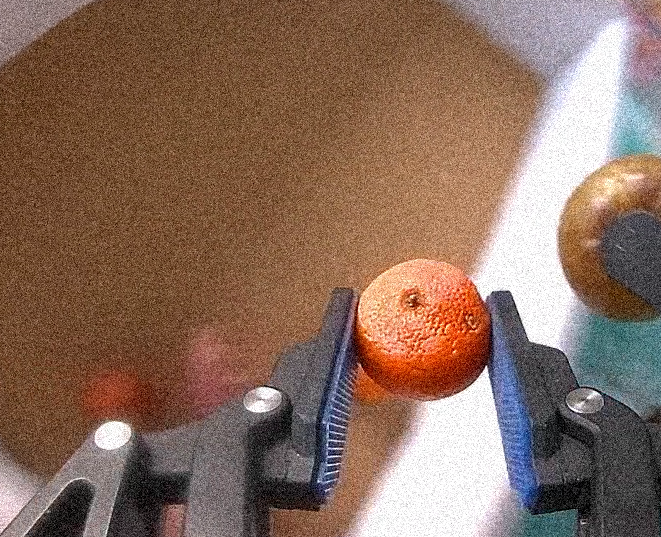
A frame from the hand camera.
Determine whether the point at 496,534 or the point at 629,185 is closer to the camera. the point at 629,185
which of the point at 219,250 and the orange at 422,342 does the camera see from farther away the point at 219,250
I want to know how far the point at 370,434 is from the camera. around 242 mm
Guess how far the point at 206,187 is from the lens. around 253 mm
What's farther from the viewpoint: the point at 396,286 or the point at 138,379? the point at 138,379
